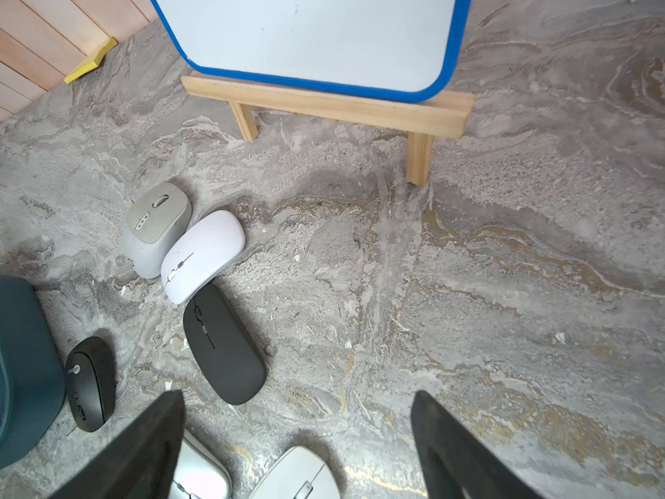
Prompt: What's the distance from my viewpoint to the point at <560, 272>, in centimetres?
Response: 21.5

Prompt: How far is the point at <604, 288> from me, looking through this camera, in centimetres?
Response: 20.8

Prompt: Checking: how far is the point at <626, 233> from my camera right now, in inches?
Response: 8.3

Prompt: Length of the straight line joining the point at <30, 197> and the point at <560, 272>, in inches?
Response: 28.7

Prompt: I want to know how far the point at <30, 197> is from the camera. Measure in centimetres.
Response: 42.8

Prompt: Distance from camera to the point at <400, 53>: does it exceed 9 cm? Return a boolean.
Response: True

